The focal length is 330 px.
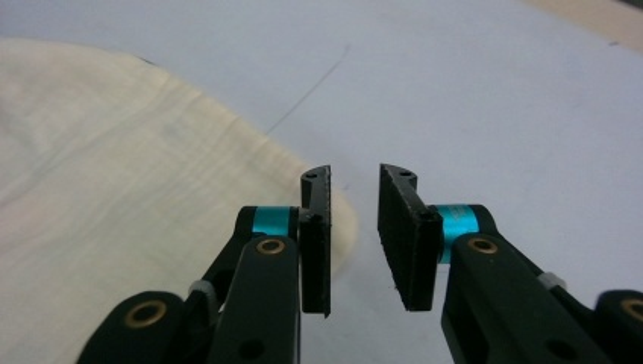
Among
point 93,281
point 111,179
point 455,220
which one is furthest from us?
point 111,179

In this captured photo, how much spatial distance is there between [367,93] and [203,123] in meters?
0.097

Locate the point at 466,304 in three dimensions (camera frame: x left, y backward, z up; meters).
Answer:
(-0.028, -0.063, -0.024)

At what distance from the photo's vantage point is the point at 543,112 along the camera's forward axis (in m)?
0.192

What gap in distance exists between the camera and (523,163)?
0.583ft

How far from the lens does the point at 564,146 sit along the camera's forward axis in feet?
0.597

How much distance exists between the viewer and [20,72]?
0.205m

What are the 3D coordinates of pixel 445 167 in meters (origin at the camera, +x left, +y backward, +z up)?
(-0.066, -0.176, 0.007)

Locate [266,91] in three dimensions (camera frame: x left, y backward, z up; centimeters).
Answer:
(3.3, -19.8, 5.4)

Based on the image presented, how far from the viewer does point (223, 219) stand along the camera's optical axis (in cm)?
16.3

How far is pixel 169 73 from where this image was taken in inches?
8.04

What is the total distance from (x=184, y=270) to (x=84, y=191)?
71mm

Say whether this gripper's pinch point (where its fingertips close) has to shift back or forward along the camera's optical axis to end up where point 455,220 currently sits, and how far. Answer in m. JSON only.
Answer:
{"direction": "back", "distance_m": 0.036}

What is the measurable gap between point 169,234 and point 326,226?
4.41 inches

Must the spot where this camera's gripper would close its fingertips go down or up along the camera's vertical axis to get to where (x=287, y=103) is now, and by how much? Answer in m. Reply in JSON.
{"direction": "up", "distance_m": 0.052}

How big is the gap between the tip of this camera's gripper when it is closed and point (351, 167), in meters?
0.065

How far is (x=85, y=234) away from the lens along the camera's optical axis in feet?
0.522

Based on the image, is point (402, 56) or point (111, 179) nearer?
point (111, 179)

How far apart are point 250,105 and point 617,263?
20.3 centimetres

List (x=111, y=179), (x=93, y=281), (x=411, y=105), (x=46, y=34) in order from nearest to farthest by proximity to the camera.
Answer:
1. (x=93, y=281)
2. (x=111, y=179)
3. (x=411, y=105)
4. (x=46, y=34)

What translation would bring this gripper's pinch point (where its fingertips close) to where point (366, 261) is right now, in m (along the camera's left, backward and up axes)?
(-0.012, -0.042, -0.031)

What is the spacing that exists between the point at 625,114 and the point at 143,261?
275 mm

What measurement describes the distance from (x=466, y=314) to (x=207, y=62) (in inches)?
7.98

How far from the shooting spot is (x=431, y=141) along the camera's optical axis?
183 millimetres

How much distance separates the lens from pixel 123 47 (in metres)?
0.214

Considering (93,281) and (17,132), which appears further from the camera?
(17,132)
